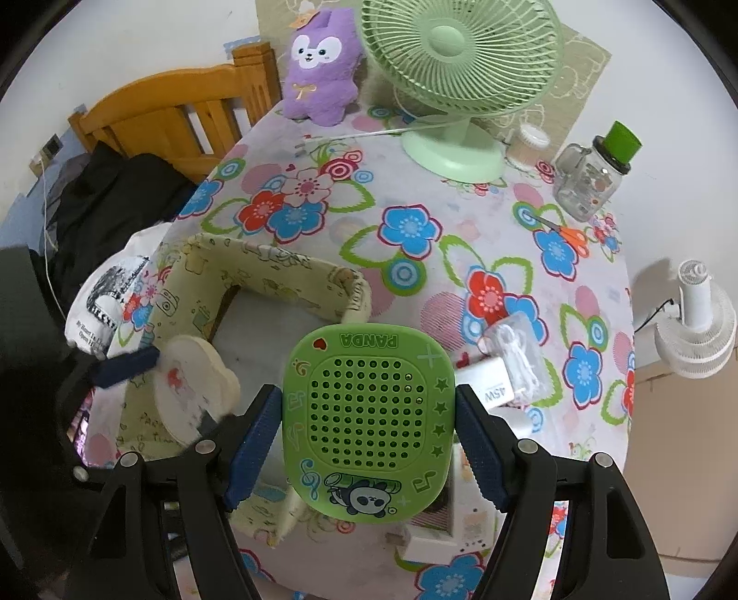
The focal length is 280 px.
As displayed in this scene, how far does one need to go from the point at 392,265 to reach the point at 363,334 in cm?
20.8

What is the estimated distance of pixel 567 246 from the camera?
0.340 meters

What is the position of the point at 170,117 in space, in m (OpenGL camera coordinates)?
(-0.520, 0.527, -0.476)

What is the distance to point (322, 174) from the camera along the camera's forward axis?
35.9 cm

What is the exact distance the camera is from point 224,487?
0.061 meters

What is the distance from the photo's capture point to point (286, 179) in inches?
13.91

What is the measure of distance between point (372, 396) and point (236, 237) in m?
0.295

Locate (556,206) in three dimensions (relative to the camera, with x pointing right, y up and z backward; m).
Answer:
(0.316, 0.183, -0.369)

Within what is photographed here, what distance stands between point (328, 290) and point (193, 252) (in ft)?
0.395

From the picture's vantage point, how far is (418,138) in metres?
0.368

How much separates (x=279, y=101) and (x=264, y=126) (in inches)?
4.18

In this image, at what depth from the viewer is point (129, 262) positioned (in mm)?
441

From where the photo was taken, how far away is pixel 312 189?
0.348m

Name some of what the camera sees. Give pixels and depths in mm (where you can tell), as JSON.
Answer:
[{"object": "white box", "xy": [442, 536], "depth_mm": 195}, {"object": "wooden chair", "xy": [180, 119], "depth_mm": 489}, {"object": "purple plush toy", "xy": [320, 59]}, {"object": "green desk fan", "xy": [461, 51]}, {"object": "white charger", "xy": [489, 381], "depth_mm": 244}, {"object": "green speaker", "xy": [366, 420], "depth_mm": 109}]

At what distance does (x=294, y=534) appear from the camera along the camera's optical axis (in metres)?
0.209

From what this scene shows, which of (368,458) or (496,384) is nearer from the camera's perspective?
(368,458)

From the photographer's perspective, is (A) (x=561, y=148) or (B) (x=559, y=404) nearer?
(B) (x=559, y=404)

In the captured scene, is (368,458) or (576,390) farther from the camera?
(576,390)
